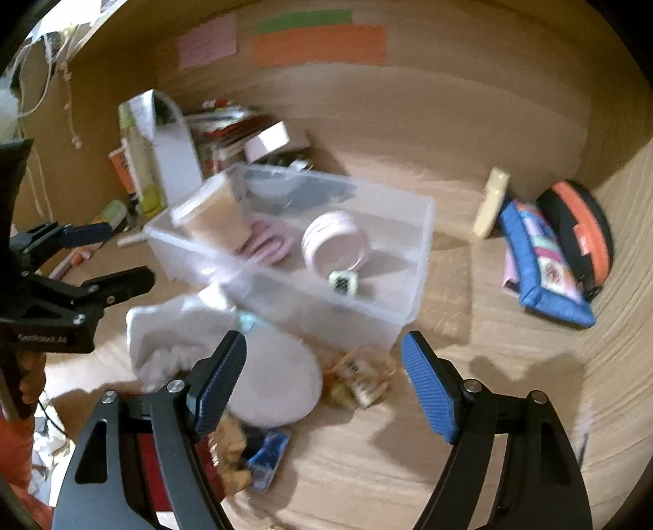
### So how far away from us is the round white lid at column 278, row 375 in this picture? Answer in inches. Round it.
Approx. 6 inches.

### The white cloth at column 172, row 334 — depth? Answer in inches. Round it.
Approx. 6 inches.

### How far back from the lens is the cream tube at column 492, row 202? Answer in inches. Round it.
Approx. 10 inches.

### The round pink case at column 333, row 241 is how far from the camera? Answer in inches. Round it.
Approx. 9 inches.

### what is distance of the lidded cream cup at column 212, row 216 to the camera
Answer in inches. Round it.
Approx. 8 inches.

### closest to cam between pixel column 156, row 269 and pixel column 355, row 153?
Pixel column 156, row 269.

